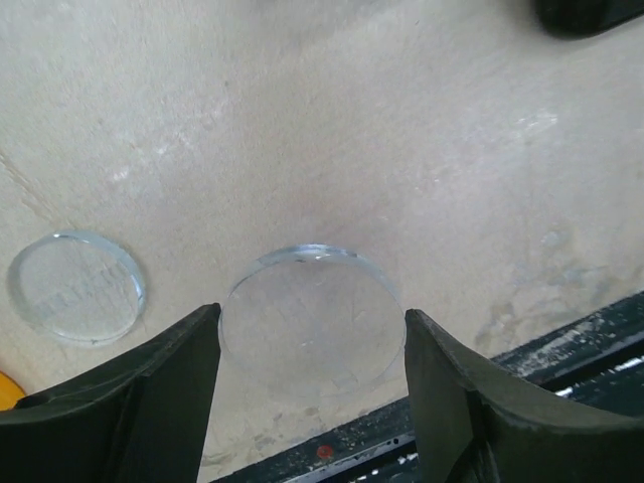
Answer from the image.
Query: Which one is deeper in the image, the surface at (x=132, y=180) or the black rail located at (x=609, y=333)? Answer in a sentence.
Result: From the camera's viewpoint, the farther of the black rail located at (x=609, y=333) and the surface at (x=132, y=180) is the black rail located at (x=609, y=333).
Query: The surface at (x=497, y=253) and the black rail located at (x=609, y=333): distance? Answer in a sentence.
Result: Going straight from the surface at (x=497, y=253) to the black rail located at (x=609, y=333) covers 8.8 centimeters.
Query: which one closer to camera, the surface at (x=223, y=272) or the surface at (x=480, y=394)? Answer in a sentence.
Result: Weighing the surface at (x=223, y=272) against the surface at (x=480, y=394) for camera distance, the nearer is the surface at (x=480, y=394).
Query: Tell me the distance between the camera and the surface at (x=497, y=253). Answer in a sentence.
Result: The distance from the camera to the surface at (x=497, y=253) is 21.0 centimeters.
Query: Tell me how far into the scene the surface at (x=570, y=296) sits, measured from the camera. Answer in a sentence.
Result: The depth of the surface at (x=570, y=296) is 22.2 centimeters.
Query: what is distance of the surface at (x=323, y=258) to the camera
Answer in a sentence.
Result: Seen from the camera, the surface at (x=323, y=258) lies at a depth of 20.6 centimeters.
